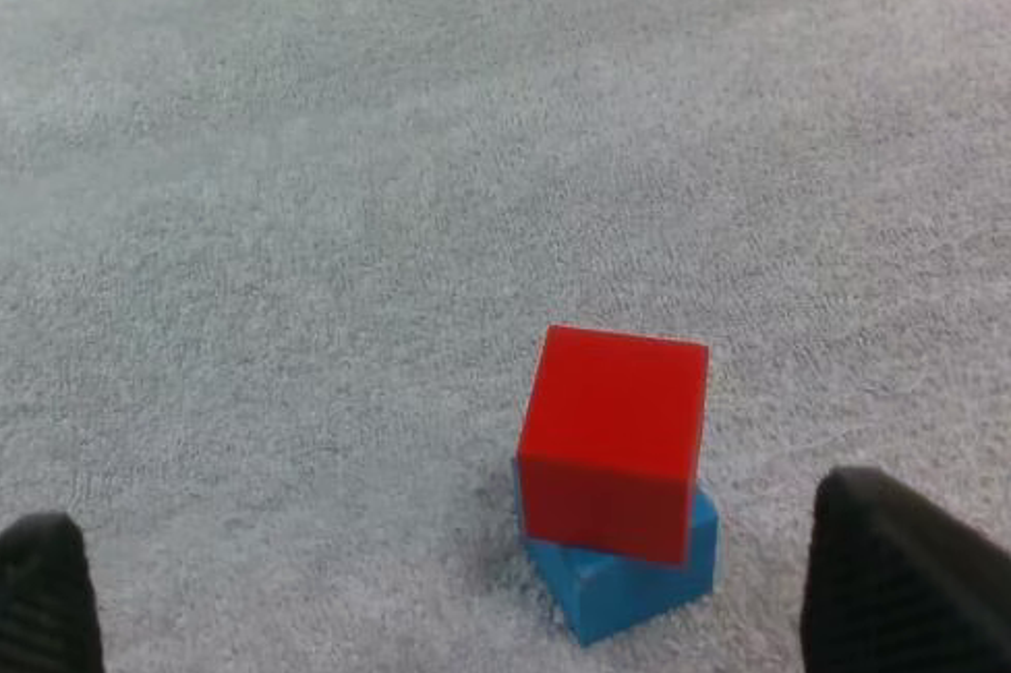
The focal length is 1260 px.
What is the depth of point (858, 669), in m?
0.088
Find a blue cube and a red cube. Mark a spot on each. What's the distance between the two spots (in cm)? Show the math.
Blue cube: pixel (603, 593), depth: about 23.9 cm
Red cube: pixel (599, 471), depth: about 22.0 cm
Offset in the image plane: about 2.6 cm
Depth offset = 23.9 - 22.0 = 1.9 cm
Straight-line distance = sqrt(offset in the image plane^2 + depth offset^2) = sqrt(2.6^2 + 1.9^2) = 3.2 cm
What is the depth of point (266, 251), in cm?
33.9
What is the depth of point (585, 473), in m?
0.222
